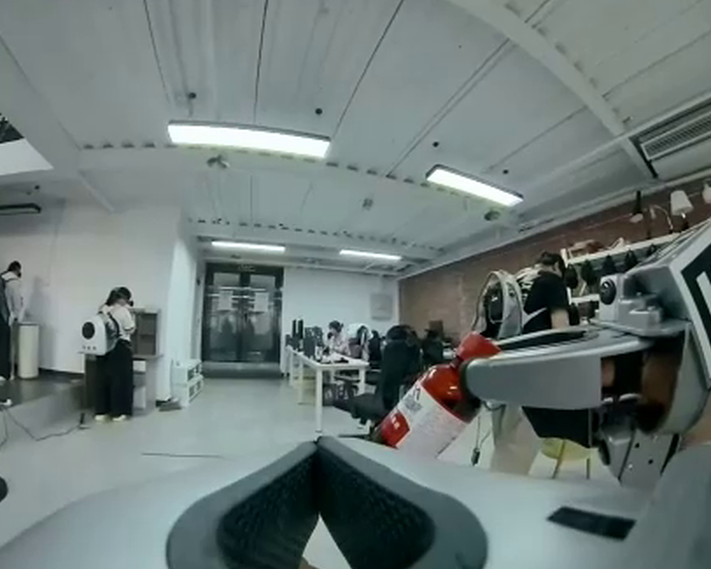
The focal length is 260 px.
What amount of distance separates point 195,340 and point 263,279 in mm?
1774

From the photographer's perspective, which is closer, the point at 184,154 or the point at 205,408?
the point at 184,154

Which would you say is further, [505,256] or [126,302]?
[505,256]

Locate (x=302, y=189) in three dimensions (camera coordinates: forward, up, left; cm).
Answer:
(336.1, 126.1, 68.5)

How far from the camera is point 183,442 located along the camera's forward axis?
1.973 meters

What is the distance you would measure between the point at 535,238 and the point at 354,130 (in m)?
3.503

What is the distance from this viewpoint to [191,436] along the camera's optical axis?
2119mm

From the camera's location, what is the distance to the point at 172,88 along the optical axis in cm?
154.0

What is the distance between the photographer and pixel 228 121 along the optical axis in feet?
6.707

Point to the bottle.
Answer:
[436, 396]

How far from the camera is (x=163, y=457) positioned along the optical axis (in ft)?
5.251

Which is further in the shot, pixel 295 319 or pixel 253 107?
pixel 295 319

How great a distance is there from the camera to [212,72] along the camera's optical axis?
1309 millimetres

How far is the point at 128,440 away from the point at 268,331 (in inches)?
127.85

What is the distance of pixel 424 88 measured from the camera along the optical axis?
1.850m

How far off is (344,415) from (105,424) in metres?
2.876

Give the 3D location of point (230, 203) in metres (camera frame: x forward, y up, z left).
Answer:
(3.564, 1.218, 1.813)

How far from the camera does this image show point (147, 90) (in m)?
1.488
